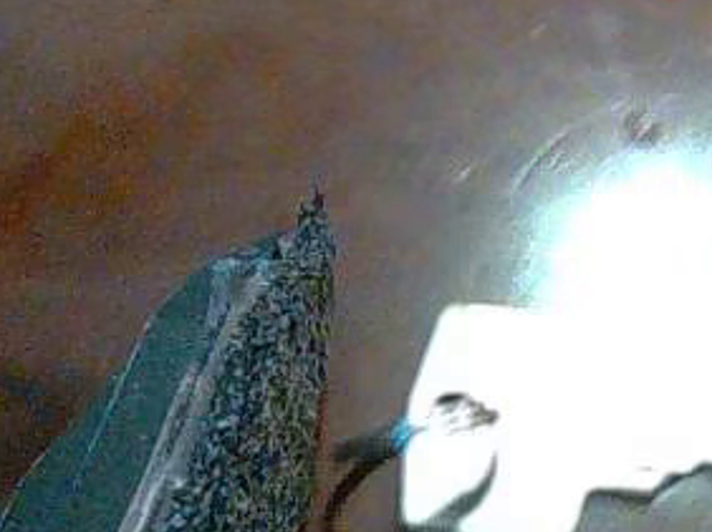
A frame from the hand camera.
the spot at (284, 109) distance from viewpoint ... 13.1 centimeters
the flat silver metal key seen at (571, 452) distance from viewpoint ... 10.1 centimeters
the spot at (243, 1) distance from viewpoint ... 14.0 centimeters
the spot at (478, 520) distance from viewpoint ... 9.9 centimeters
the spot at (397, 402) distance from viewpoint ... 10.7 centimeters
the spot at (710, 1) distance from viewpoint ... 13.5 centimeters
